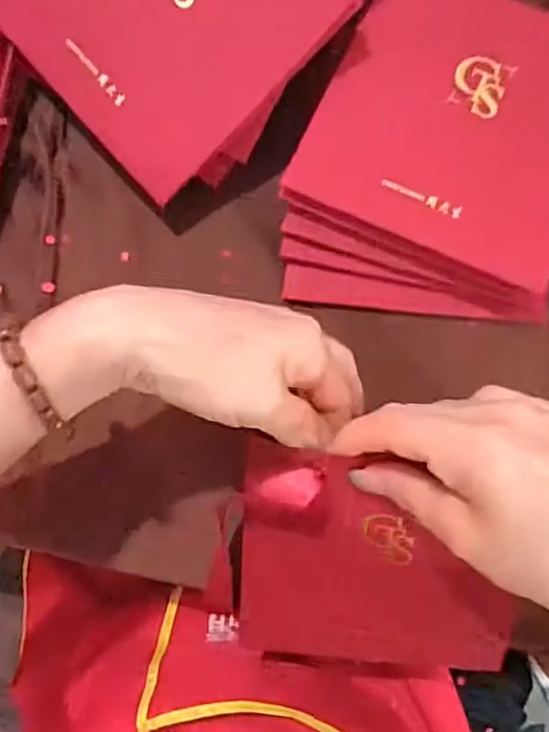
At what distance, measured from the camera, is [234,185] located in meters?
0.364

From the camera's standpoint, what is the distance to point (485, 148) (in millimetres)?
339

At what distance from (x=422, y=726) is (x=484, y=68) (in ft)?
1.218

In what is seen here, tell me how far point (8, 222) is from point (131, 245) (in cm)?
7.3

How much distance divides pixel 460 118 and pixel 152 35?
0.529ft

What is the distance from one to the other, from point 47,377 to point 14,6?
22.8 centimetres

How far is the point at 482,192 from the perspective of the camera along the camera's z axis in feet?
1.094

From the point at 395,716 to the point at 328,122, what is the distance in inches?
13.51

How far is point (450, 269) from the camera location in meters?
0.337

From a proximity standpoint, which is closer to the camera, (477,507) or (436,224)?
(477,507)

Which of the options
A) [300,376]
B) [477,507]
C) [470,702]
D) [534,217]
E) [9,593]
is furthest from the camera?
[9,593]

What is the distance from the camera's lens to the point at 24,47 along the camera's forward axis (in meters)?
0.342

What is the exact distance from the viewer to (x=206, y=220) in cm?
36.2

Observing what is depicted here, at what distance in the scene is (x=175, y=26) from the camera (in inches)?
13.09

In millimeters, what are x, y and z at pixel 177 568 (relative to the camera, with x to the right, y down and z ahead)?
(-53, 111, 332)

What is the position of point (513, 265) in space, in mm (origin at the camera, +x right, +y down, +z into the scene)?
(115, -47, 328)

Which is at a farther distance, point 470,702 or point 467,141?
point 470,702

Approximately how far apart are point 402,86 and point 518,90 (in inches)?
2.24

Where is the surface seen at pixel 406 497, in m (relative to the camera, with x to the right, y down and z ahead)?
(0.054, 0.055, 0.263)

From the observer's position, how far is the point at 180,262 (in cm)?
36.1

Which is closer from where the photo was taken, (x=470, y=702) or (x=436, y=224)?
(x=436, y=224)

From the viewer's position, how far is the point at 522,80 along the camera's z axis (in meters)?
0.346

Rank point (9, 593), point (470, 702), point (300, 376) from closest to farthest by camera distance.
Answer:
point (300, 376) → point (470, 702) → point (9, 593)
